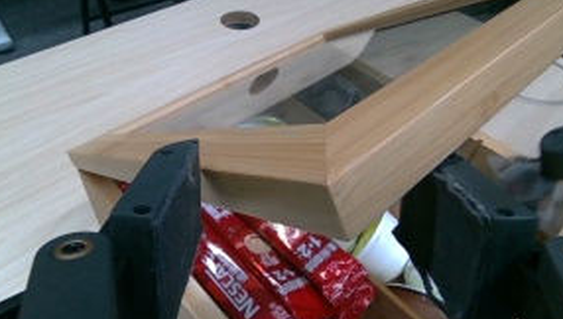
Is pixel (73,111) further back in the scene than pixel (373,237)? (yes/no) Yes.
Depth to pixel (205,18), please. 53.9 centimeters.
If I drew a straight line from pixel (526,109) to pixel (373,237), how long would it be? 29.4 centimeters.
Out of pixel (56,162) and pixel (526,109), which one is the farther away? Pixel (526,109).
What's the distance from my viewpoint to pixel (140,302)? 7.0 centimeters.
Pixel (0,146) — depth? 36.2 centimeters.
